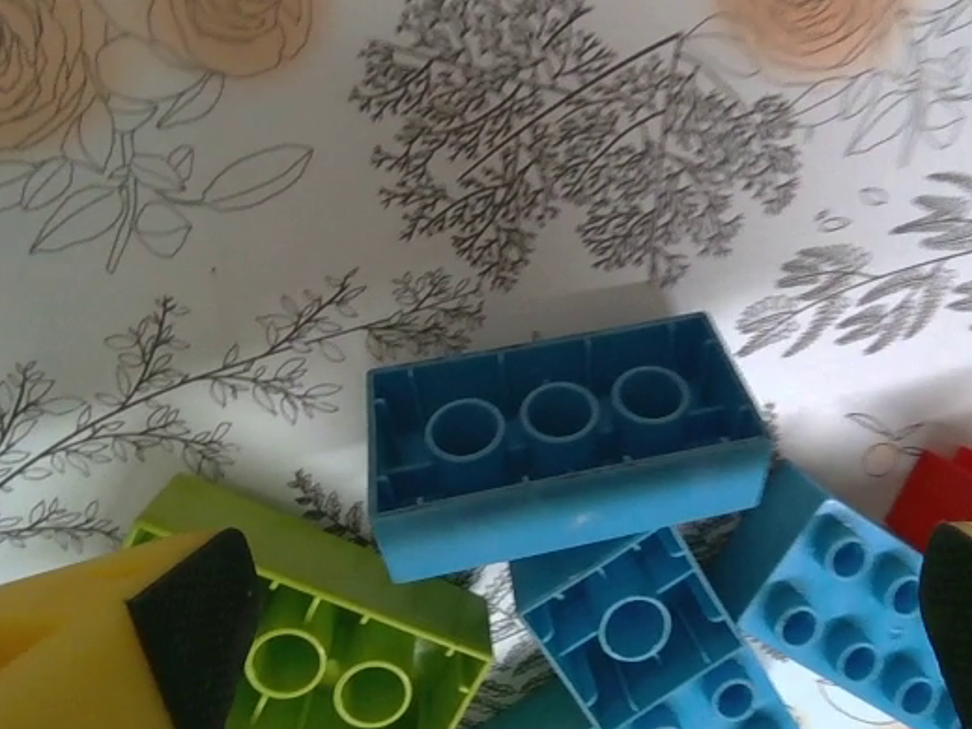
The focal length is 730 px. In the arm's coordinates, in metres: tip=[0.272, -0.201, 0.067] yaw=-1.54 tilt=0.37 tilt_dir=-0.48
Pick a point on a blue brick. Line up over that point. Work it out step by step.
Blue brick: at (627, 619)
Going straight down, the gripper lands at: (560, 497)
Gap right in the image ~ 0.015 m
Gap up in the image ~ -0.032 m
Image right, in the arm's axes = (cos(yaw), sin(yaw)) = (cos(-1.54), sin(-1.54)) = (0.031, -1.000)
Image up, in the arm's axes = (-sin(yaw), cos(yaw)) = (1.000, 0.031)
Move = gap right * image right + gap up * image up = 0.015 * (0.031, -1.000) + (-0.032) * (1.000, 0.031) = (-0.032, -0.016) m
New position = tip + move = (0.272, -0.201) + (-0.032, -0.016) = (0.240, -0.217) m
Distance to move = sqrt((-0.032)**2 + (-0.016)**2) = 0.036 m
Lined up to begin with (within 0.02 m)? 0.036 >= 0.02, so no
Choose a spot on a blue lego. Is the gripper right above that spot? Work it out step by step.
Blue lego: at (539, 447)
Going straight down, the gripper lands at: (560, 497)
Gap right in the image ~ -0.002 m
Gap up in the image ~ 0.006 m
Image right, in the arm's axes = (cos(yaw), sin(yaw)) = (cos(-1.54), sin(-1.54)) = (0.031, -1.000)
Image up, in the arm's axes = (-sin(yaw), cos(yaw)) = (1.000, 0.031)
Move = gap right * image right + gap up * image up = -0.002 * (0.031, -1.000) + 0.006 * (1.000, 0.031) = (0.006, 0.002) m
New position = tip + move = (0.272, -0.201) + (0.006, 0.002) = (0.278, -0.199) m
Distance to move = sqrt(0.006**2 + 0.002**2) = 0.006 m
Lined up (within 0.02 m)? 0.006 < 0.02, so yes
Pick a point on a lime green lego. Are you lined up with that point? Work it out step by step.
Lime green lego: at (361, 658)
Going straight down, the gripper lands at: (560, 497)
Gap right in the image ~ -0.033 m
Gap up in the image ~ -0.032 m
Image right, in the arm's axes = (cos(yaw), sin(yaw)) = (cos(-1.54), sin(-1.54)) = (0.031, -1.000)
Image up, in the arm's axes = (-sin(yaw), cos(yaw)) = (1.000, 0.031)
Move = gap right * image right + gap up * image up = -0.033 * (0.031, -1.000) + (-0.032) * (1.000, 0.031) = (-0.033, 0.032) m
New position = tip + move = (0.272, -0.201) + (-0.033, 0.032) = (0.239, -0.169) m
Distance to move = sqrt((-0.033)**2 + 0.032**2) = 0.046 m
Lined up (within 0.02 m)? 0.046 >= 0.02, so no
